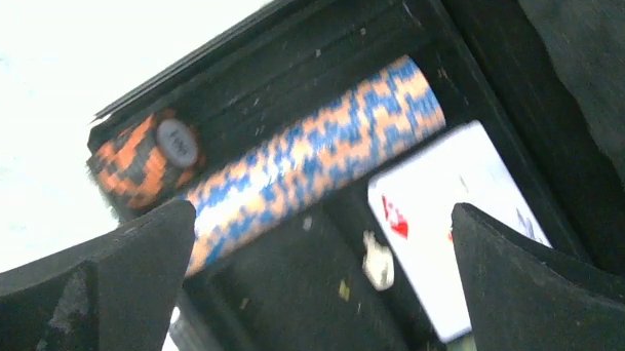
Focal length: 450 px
Operator: Test item: indicate whether the case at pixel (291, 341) is located left or right of the gripper.
Robot: Left
Operator: Which way should I jog the tool to line it up with the white card, left or right?
Robot: Right
Operator: Robot, how far forward along the gripper's axis is the white card from your fingertips, in centimetres? Round it.
Robot: 6 cm
Operator: Along the viewing direction, how far away is the case, in centimetres? Round it.
Robot: 26 cm
